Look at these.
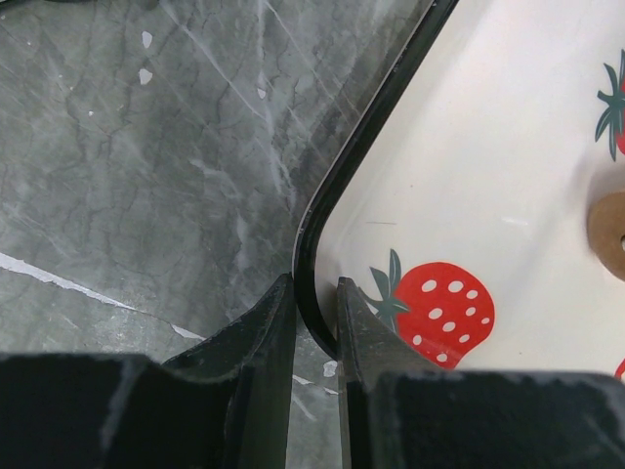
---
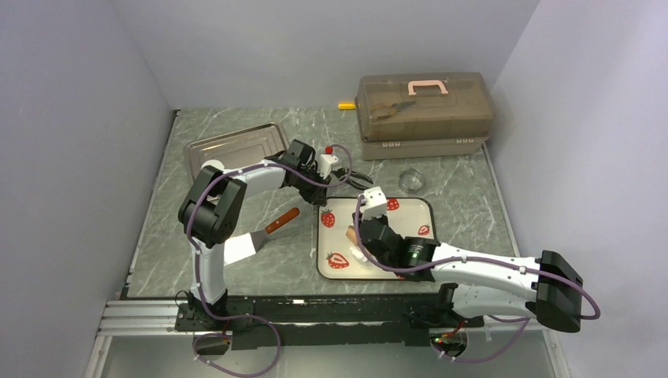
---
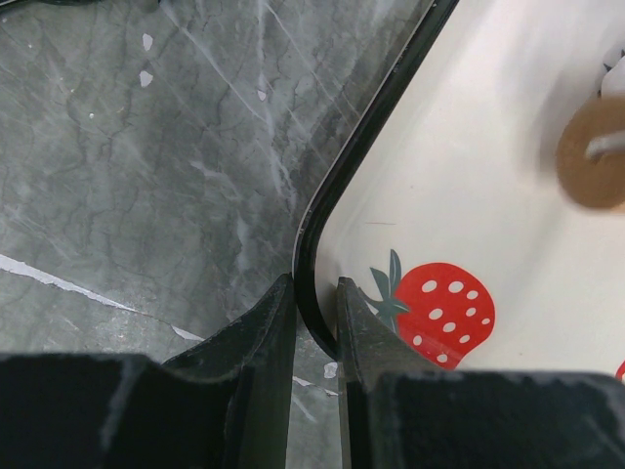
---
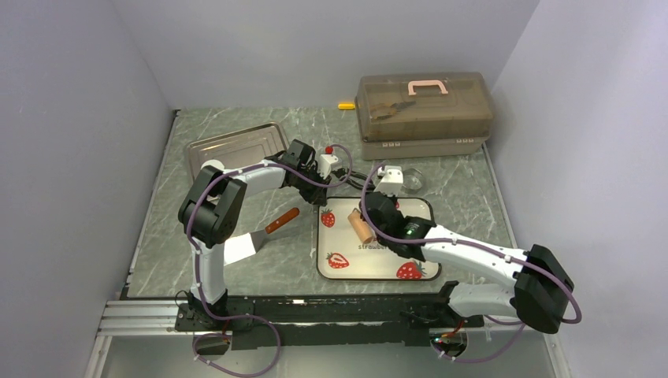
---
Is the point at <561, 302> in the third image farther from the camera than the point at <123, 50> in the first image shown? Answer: yes
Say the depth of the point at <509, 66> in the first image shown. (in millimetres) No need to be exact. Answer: 156 millimetres
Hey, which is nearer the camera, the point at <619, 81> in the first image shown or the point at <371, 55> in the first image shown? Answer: the point at <371, 55> in the first image shown
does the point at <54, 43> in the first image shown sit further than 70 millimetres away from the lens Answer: yes
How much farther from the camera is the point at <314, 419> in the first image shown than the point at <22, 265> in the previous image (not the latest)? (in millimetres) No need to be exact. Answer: 35 millimetres
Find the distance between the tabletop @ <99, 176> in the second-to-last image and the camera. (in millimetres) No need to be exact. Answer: 134 millimetres
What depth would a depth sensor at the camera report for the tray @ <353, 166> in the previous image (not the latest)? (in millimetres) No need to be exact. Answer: 149 millimetres
